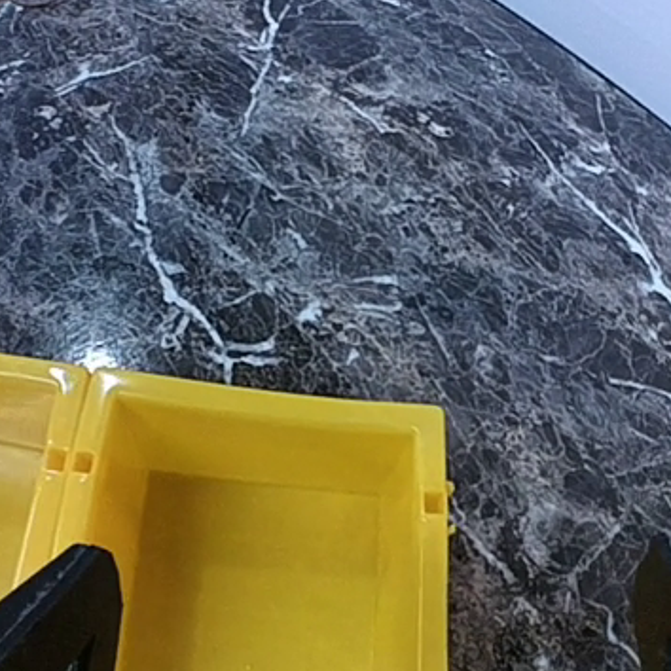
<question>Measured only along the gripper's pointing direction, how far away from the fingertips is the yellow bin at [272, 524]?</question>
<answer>115mm.</answer>
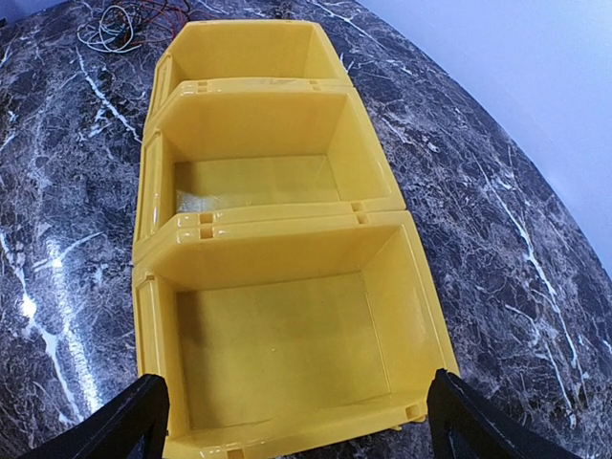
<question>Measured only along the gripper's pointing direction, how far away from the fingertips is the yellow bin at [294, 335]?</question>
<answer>109mm.</answer>
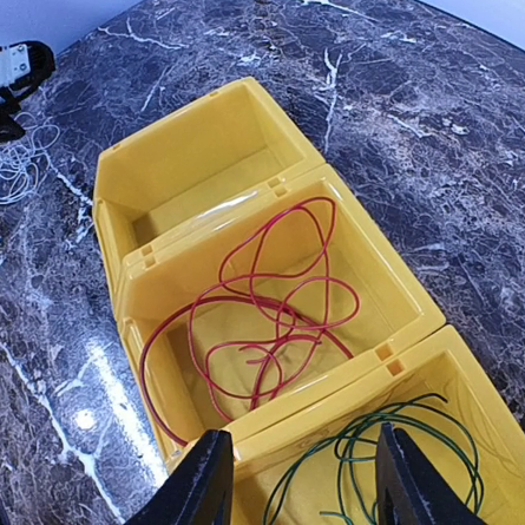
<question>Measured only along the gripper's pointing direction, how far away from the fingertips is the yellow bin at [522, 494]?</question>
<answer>21mm.</answer>
